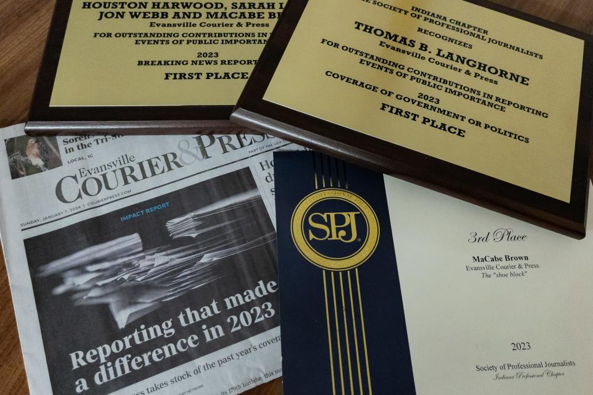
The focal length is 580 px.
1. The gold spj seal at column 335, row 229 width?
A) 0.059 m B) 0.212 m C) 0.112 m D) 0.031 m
A
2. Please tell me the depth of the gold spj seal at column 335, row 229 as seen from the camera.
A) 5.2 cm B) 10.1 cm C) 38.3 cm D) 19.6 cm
C
